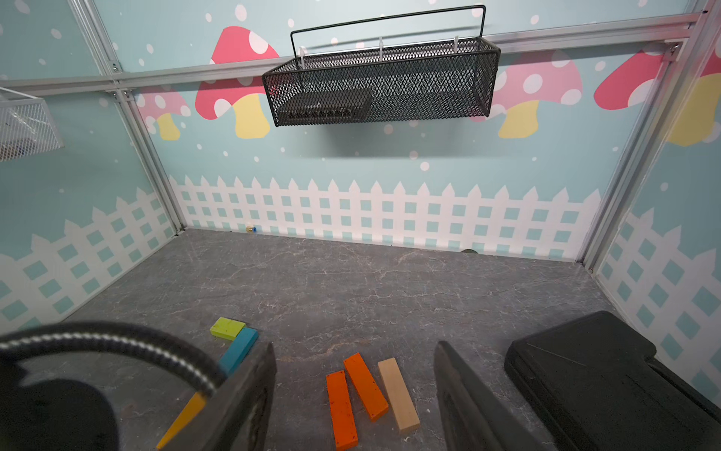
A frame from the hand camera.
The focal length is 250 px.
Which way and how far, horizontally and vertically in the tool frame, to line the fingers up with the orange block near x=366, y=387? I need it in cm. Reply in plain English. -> The sideways and vertical offset from the gripper's axis to the orange block near x=366, y=387 is 1.7 cm to the right and 29.4 cm down.
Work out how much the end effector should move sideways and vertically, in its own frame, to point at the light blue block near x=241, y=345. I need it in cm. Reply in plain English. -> To line the gripper up with the light blue block near x=241, y=345 in its own frame, it should move 20.4 cm to the left and 30.3 cm down.
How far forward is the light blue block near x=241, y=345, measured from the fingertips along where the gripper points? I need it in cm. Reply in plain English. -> Measured along the approach axis, the fingertips are short of the light blue block near x=241, y=345 by 24.6 cm.
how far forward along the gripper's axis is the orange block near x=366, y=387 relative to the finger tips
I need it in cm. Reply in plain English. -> Counting only the direction the gripper points, the orange block near x=366, y=387 is ahead of the jaw tips by 17.1 cm.
